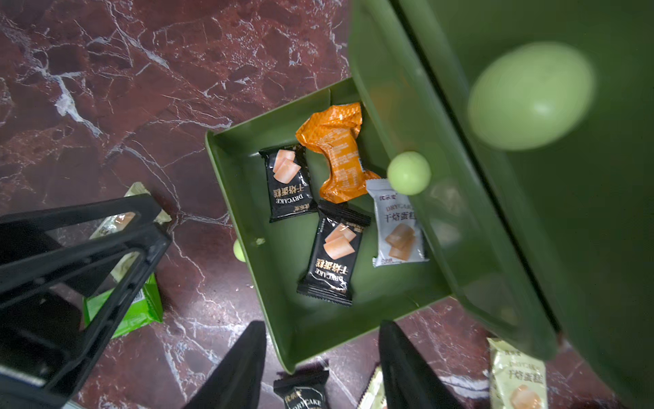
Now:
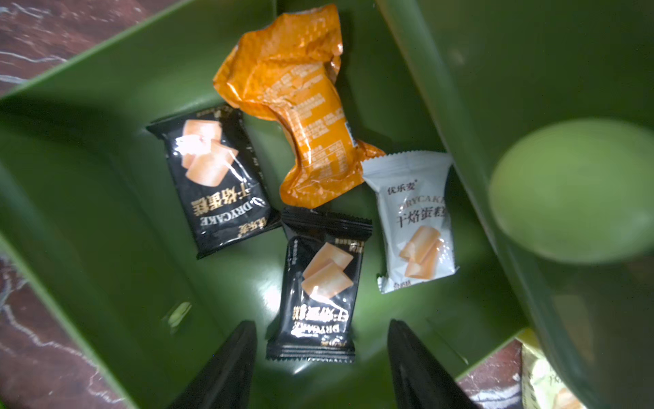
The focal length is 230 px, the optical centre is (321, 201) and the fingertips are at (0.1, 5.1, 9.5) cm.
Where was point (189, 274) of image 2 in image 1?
[264, 229]
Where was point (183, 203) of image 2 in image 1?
[269, 190]
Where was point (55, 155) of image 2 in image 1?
[225, 159]
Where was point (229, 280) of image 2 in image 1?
[283, 239]
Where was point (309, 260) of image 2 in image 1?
[330, 232]
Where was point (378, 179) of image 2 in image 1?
[374, 190]
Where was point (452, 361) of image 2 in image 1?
[410, 307]
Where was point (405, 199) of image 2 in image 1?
[390, 204]
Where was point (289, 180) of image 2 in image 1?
[325, 186]
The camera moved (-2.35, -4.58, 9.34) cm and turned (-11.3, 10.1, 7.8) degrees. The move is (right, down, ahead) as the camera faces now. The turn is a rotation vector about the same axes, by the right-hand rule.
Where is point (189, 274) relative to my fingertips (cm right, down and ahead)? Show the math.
Match in image 1: (264, 229)
Lens distortion: small
Corrected for the turn = (264, 229) rotated by (11.3, -10.1, -7.8) degrees = (221, 195)
Parallax in y = 195 - 274 = -79 px
Pixels from centre = 195 - 201 = -6 px
Depth = (focal length * move down - pixels from centre * move ahead) / parallax = (230 * (-4.58) - (-6) * 9.34) / (-79) = (-1053.4 - (-56.04)) / (-79) = -997.36 / (-79) = 12.6 cm
Right of the camera ≈ -7.3 cm
Down from the camera ≈ 3.7 cm
Offset = (right, down, depth) - fingertips = (-7.3, 3.7, 12.6) - (0.1, 5.1, 9.5) = (-7.4, -1.4, 3.1) cm
Would closing now pinch that exact spot? no
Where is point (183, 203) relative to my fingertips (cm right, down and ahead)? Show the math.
Match in image 1: (269, 190)
Lens distortion: small
Corrected for the turn = (269, 190) rotated by (11.3, -10.1, -7.8) degrees = (218, 152)
Parallax in y = 152 - 203 = -51 px
Pixels from centre = 152 - 201 = -49 px
Depth = (focal length * move down - pixels from centre * move ahead) / parallax = (230 * (-4.58) - (-49) * 9.34) / (-51) = (-1053.4 - (-457.66)) / (-51) = -595.74 / (-51) = 11.7 cm
Right of the camera = (x - centre x) * depth / focal length = (183 - 321) * 11.7 / 230 = -7.0 cm
Down from the camera = (y - centre y) * depth / focal length = (203 - 201) * 11.7 / 230 = 0.1 cm
Offset = (right, down, depth) - fingertips = (-7.0, 0.1, 11.7) - (0.1, 5.1, 9.5) = (-7.1, -5.0, 2.2) cm
Would closing now pinch that exact spot? no
